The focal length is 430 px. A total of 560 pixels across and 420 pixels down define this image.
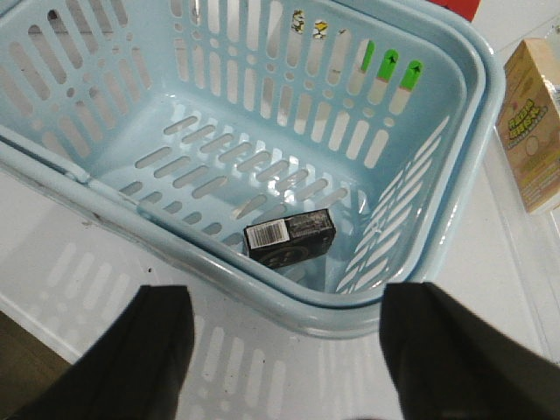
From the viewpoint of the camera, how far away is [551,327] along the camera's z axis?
1.253 feet

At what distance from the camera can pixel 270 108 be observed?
0.420m

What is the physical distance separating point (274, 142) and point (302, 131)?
0.036 meters

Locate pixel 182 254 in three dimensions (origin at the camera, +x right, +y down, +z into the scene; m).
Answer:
(-0.044, 0.025, 0.199)

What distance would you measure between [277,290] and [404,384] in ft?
0.339

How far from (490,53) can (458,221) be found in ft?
0.407

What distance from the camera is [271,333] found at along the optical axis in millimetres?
363

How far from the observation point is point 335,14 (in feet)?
1.016

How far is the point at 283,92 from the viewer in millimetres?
405

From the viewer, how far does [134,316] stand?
9.8cm

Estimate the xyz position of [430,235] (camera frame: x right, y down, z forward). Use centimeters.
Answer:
(7.5, 1.8, 21.2)

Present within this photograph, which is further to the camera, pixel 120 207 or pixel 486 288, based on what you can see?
pixel 486 288

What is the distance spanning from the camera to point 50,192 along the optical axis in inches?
8.53

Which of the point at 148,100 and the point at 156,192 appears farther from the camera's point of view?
the point at 148,100

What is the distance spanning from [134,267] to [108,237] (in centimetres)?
3.8

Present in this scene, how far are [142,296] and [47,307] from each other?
0.307m

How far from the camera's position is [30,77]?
322mm

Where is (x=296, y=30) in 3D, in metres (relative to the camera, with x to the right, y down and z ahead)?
(0.015, -0.133, 0.339)

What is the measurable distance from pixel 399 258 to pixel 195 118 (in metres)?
0.307

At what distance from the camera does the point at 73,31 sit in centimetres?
32.4

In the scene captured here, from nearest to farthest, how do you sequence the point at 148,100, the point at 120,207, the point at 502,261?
1. the point at 120,207
2. the point at 502,261
3. the point at 148,100

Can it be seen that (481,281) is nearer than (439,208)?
No

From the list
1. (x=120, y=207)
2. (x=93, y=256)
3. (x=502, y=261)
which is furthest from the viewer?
(x=502, y=261)
